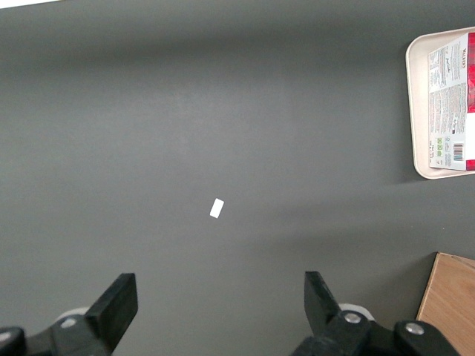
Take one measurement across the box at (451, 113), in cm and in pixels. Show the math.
Real size: about 20.5 cm
Opposite edges: (451, 41), (451, 168)
Size in the image = 168 - 41 = 127 px
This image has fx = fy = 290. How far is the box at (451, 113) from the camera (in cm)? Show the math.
Distance = focal length * real size / size in the image = 290 * 20.5 / 127 = 46.8 cm
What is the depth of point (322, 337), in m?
0.09
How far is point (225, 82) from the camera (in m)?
0.55
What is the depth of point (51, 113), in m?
0.56
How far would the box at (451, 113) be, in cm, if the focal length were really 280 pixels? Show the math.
Distance = focal length * real size / size in the image = 280 * 20.5 / 127 = 45.2 cm
